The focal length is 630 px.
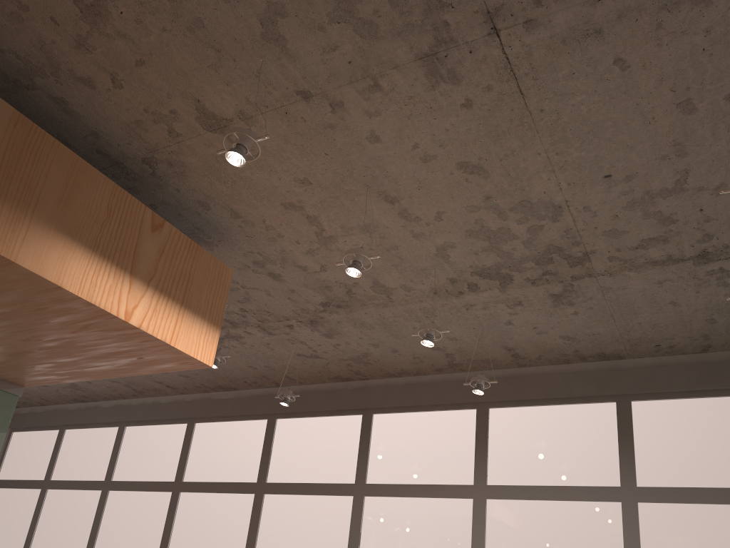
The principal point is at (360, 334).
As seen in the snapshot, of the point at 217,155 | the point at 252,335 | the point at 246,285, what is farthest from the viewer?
the point at 252,335

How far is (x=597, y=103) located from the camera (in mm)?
2362

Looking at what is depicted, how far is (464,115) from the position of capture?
98.3 inches

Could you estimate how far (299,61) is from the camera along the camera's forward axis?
2.34 metres

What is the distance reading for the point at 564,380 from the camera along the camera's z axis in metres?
4.61

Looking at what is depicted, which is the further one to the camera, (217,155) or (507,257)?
(507,257)

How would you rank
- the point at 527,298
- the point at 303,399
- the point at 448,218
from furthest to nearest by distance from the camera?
the point at 303,399
the point at 527,298
the point at 448,218

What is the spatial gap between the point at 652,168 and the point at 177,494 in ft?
16.6

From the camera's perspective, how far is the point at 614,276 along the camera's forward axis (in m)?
3.48

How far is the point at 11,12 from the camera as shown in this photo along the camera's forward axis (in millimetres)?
2274

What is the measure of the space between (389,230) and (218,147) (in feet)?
3.17

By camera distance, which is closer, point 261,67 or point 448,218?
point 261,67

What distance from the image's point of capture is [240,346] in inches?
201

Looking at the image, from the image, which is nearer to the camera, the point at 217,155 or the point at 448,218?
the point at 217,155

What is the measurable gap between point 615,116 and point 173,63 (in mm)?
1706

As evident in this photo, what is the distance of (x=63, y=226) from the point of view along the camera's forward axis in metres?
2.57

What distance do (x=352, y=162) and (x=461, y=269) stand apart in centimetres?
106

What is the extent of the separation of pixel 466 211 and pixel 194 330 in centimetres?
148

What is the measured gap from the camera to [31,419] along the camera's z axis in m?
7.65

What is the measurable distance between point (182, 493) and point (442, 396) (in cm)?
277

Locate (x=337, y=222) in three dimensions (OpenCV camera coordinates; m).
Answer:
(-0.12, -0.59, 3.29)

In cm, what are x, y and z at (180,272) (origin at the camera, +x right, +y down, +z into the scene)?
(-89, -31, 312)

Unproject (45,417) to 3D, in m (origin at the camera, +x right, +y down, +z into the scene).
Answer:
(-3.76, 0.98, 7.53)
